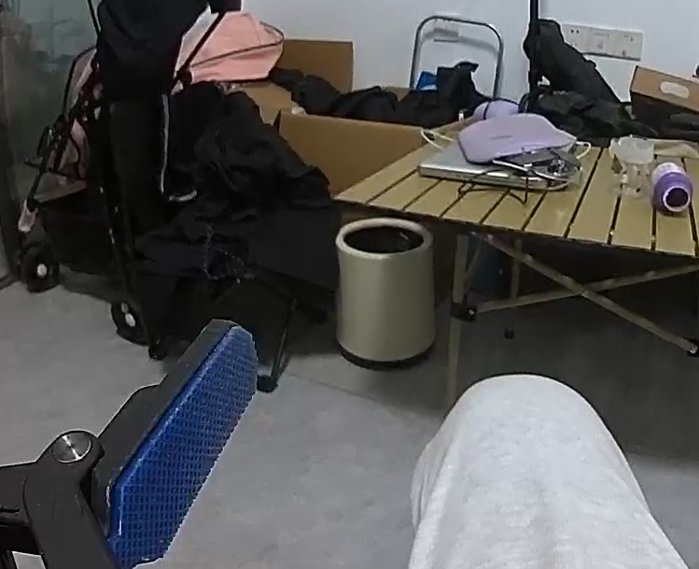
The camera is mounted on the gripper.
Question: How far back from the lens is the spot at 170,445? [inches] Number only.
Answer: 3.6

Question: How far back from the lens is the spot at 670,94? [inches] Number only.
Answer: 44.9

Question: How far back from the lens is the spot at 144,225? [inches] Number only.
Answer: 47.7

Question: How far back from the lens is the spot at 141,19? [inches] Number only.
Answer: 38.9

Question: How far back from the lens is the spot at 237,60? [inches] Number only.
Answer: 67.9

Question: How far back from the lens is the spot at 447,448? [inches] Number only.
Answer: 14.0

